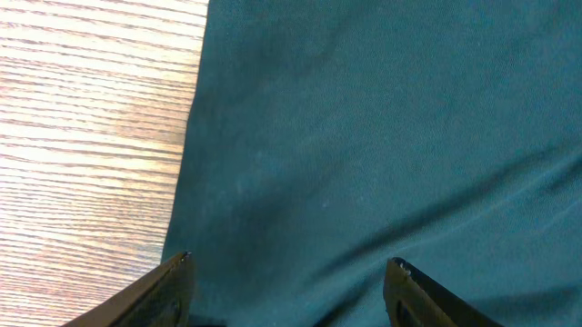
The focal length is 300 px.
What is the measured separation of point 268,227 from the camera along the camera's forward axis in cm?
20.3

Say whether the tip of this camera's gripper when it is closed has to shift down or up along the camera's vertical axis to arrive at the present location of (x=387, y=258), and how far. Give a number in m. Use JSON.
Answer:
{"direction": "down", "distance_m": 0.034}

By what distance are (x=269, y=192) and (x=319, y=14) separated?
0.118 metres

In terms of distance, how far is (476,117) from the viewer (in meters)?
0.199

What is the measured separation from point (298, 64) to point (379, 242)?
5.29 inches

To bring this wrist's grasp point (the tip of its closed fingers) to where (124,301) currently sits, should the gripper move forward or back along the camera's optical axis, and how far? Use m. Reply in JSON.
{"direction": "back", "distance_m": 0.033}

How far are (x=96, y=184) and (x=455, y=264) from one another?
0.257m

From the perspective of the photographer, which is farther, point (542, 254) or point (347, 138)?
point (542, 254)

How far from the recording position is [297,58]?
187mm

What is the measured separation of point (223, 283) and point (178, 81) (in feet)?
0.461

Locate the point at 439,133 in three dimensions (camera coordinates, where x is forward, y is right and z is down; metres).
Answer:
(0.200, 0.100, -0.021)

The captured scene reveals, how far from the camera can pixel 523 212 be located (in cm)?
21.3

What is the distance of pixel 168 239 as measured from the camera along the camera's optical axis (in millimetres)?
200

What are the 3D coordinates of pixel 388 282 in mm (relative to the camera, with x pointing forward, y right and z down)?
(93, 30, 37)

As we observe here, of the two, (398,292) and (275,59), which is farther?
(275,59)

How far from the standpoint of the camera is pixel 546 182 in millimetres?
210

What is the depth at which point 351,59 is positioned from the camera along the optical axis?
0.189 m

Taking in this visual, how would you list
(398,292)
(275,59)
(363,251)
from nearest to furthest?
(398,292)
(275,59)
(363,251)

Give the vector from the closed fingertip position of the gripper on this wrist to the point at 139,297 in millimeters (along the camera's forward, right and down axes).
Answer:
(-31, -32, -5)

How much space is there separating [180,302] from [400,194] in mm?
163

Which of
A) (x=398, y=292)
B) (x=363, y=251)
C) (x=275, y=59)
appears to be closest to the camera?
(x=398, y=292)

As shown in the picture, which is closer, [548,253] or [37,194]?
[37,194]

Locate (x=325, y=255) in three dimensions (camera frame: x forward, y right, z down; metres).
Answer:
(0.209, 0.023, 0.065)

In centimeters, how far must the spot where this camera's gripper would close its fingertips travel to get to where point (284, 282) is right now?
12.7

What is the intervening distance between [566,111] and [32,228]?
0.371 metres

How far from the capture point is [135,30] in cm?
17.8

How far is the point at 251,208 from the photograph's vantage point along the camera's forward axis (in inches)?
7.90
